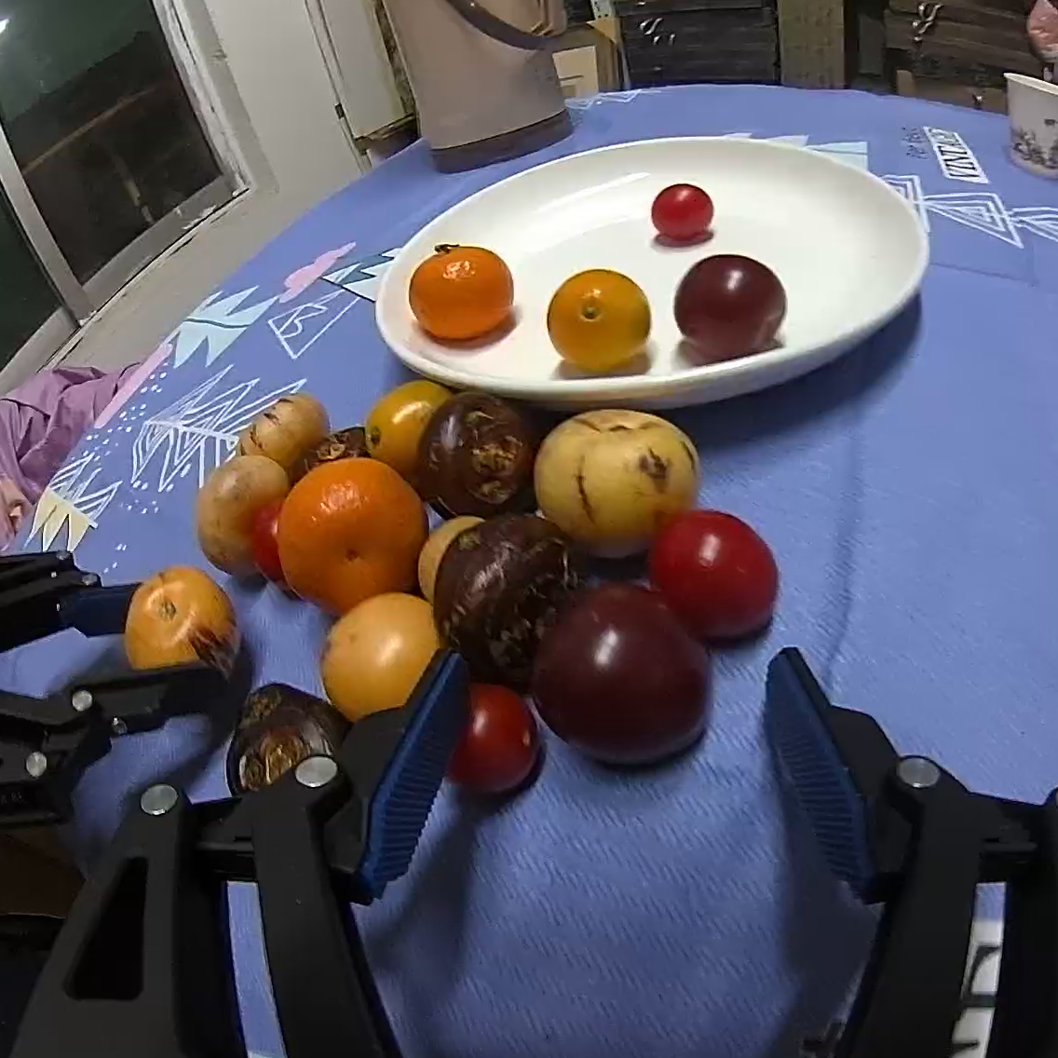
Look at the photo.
Pushing the dark purple plum to the white oval plate located at (x=886, y=295) moves it, in depth from the camera, farther
Carrying the dark purple plum to the white oval plate located at (x=886, y=295) means a horizontal move to the right in the frame.
Sliding the dark purple plum over to the white oval plate located at (x=886, y=295) would move it in the image in this vertical direction: up.
